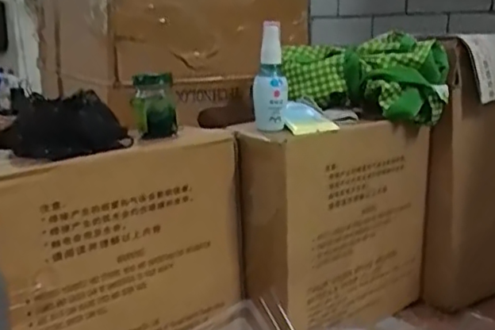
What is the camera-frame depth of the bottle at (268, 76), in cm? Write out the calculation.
Edges: (270, 21), (270, 132)
True size across the view ≈ 12.4 cm
Size in pixels = 132 - 21 = 111 px
Focal length ≈ 600 px
Distance = focal length * true size / size in pixels = 600 * 12.4 / 111 = 67.0 cm
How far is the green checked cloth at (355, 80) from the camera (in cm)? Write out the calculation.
Edges: (281, 66), (448, 88)
True size across the view ≈ 22.0 cm
Size in pixels = sqrt((448 - 281)^2 + (88 - 66)^2) = 168 px
Distance = focal length * true size / size in pixels = 600 * 22.0 / 168 = 78.6 cm
